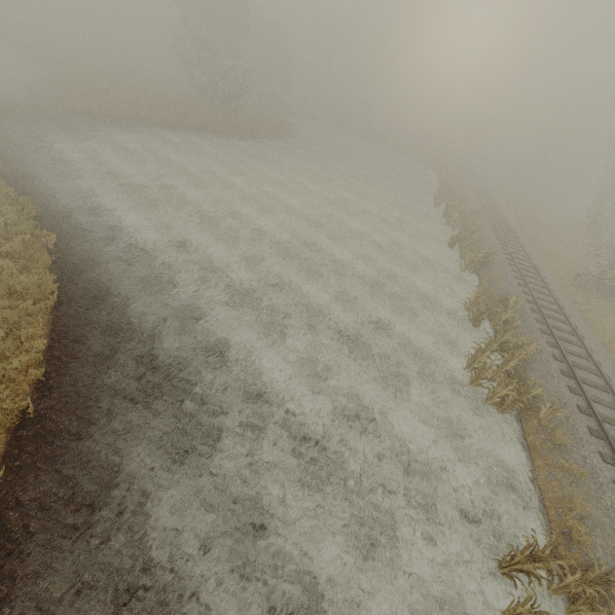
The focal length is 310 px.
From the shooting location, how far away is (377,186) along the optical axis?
108ft

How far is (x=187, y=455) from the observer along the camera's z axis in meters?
7.93

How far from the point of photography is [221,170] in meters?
25.1

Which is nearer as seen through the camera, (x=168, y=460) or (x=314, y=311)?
(x=168, y=460)

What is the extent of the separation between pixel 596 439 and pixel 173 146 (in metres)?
32.3

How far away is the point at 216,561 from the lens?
6514 mm

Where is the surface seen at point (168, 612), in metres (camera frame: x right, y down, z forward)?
(-2.57, 5.67, 5.79)

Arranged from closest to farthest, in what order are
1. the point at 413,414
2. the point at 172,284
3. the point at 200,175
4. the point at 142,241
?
1. the point at 413,414
2. the point at 172,284
3. the point at 142,241
4. the point at 200,175

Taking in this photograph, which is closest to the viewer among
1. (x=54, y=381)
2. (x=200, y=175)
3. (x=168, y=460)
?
(x=168, y=460)

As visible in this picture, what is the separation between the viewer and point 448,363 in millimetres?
13444

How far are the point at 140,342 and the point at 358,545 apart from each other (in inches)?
336

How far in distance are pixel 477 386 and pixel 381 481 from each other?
6.07 meters

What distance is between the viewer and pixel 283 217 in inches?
833

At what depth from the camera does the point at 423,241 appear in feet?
78.5

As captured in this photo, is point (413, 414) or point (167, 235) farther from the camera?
point (167, 235)

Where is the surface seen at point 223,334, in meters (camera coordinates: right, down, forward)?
(-3.09, 0.98, 11.44)

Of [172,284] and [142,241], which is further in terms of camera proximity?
[142,241]

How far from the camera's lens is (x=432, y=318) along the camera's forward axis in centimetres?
1589
